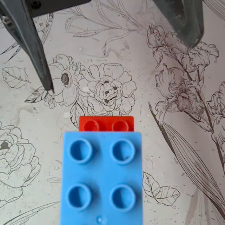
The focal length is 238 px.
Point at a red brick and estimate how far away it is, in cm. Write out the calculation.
Pixel: (105, 124)
Endpoints: (78, 124), (134, 124)
Apparent size = 134 - 78 = 56 px
Real size: about 3.0 cm
Distance from the camera = focal length * real size / apparent size = 238 * 3.0 / 56 = 12.8 cm
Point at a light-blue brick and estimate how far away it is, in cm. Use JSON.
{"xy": [102, 219], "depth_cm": 8.7}
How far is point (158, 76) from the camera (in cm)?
44.0
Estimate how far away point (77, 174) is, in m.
0.09
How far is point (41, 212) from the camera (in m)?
0.37
